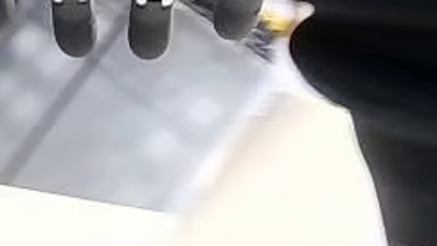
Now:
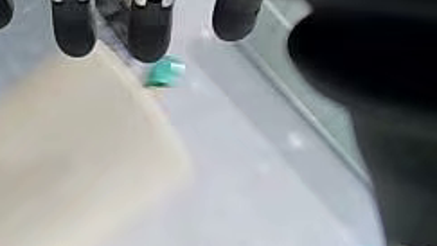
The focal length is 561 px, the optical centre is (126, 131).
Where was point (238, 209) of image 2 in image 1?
out of view
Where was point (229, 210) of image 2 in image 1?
hidden
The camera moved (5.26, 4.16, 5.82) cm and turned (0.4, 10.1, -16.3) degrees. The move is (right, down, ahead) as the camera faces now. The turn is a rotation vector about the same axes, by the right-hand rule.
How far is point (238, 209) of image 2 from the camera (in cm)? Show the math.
Match in image 1: out of view, so can't triangulate
Estimated depth ≈ 58.4 cm
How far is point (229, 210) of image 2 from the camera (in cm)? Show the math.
Match in image 1: hidden, so can't triangulate
Estimated depth ≈ 58.3 cm
